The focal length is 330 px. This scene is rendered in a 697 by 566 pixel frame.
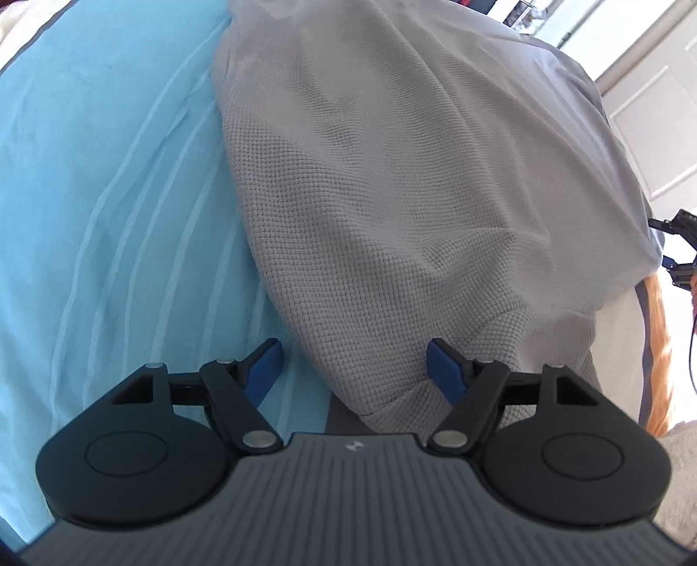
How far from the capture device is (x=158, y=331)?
0.482ft

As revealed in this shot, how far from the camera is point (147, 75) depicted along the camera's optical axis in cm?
19.2

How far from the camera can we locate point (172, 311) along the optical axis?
0.153 m

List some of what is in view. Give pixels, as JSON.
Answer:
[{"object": "white door", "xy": [654, 131]}, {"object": "grey waffle-knit garment", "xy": [414, 196]}, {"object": "light blue striped sheet", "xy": [109, 218]}]

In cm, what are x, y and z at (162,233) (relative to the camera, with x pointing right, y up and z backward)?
(-11.2, 2.5, -16.3)

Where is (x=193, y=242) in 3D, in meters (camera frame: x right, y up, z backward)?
(-0.093, 0.020, -0.167)

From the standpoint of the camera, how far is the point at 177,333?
0.494ft

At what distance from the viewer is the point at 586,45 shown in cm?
147.6

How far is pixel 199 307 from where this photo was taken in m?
0.159

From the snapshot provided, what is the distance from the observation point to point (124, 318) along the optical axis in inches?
5.59

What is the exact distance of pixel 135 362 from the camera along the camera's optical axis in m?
0.137
